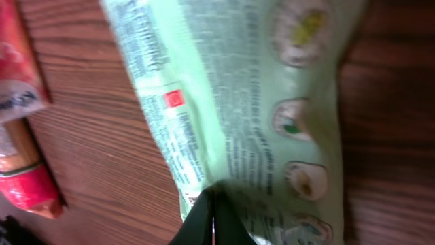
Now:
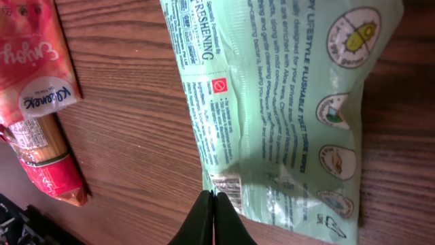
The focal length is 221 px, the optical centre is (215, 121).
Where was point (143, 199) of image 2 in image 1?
[118, 212]
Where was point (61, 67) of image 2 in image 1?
[25, 70]
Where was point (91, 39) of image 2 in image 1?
[56, 40]
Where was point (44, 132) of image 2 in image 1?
[13, 139]
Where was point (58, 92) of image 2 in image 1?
[21, 96]
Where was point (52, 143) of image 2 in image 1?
[22, 151]
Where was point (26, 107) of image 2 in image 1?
out of view
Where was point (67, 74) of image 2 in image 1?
[32, 77]
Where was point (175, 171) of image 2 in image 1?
[147, 183]
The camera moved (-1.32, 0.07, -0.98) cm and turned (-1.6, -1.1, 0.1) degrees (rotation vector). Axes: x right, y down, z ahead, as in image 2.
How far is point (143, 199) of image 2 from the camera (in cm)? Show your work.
Match in image 1: (118, 212)
Lens distortion: small
With the camera's turn undone = (118, 212) rotated by (1.6, 1.1, -0.1) degrees = (124, 204)
Disparity in x = 124 - 143 = -19 px
Pixels from centre = 124 - 215 = -91 px
Depth = (focal length × move right - pixels from centre × move ahead) / disparity = (221 × (-1.32) - (-91) × (-0.98)) / (-19) = (-291.72 - 89.18) / (-19) = -380.9 / (-19) = 20.0 cm
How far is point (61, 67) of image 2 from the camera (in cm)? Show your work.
Match in image 1: (25, 70)
Lens distortion: small
With the camera's turn undone = (25, 70) rotated by (1.6, 1.1, -0.1) degrees = (31, 65)
Disparity in x = 31 - 61 = -30 px
Pixels from centre = 31 - 215 = -184 px
Depth = (focal length × move right - pixels from centre × move ahead) / disparity = (221 × (-1.32) - (-184) × (-0.98)) / (-30) = (-291.72 - 180.32) / (-30) = -472.04 / (-30) = 15.7 cm
